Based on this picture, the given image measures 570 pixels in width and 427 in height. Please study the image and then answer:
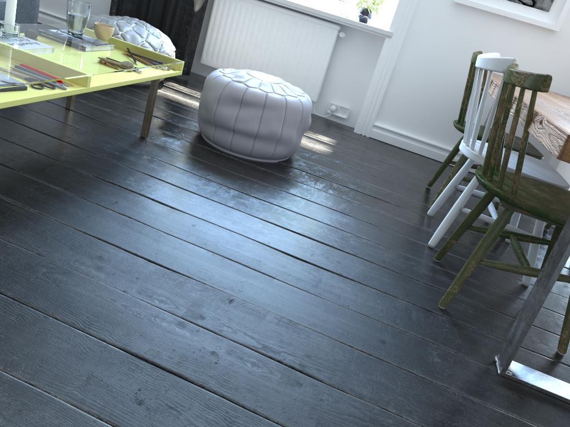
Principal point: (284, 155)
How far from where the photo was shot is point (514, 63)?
1.78m

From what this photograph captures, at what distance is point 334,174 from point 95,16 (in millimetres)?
1897

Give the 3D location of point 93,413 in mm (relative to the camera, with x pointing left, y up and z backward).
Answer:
(366, -496, -938)

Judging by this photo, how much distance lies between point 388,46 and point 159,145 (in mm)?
1897

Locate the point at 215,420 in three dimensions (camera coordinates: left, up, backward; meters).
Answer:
(0.14, -0.54, -1.00)

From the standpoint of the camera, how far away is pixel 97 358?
106 cm

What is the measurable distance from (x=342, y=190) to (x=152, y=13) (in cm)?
223

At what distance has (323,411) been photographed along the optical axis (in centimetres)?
110

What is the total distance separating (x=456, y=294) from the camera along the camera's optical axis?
1782 mm

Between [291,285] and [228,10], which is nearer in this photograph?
[291,285]

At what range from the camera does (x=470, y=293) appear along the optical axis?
5.98ft

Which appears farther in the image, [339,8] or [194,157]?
[339,8]

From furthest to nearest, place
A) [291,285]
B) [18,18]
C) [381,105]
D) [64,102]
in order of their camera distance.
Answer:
[381,105] → [18,18] → [64,102] → [291,285]

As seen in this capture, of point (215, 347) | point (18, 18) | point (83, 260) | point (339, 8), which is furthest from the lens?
point (339, 8)

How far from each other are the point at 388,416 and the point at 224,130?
1598 mm

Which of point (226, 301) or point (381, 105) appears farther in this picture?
point (381, 105)

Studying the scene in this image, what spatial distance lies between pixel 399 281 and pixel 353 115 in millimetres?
2177

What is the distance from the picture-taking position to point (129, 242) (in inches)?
59.5

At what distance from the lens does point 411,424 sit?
114 centimetres

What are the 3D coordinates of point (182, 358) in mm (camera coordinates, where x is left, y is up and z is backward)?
(234, -468, -1125)

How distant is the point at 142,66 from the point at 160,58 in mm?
363

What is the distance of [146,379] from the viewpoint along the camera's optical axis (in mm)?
1047

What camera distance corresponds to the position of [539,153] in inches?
95.7
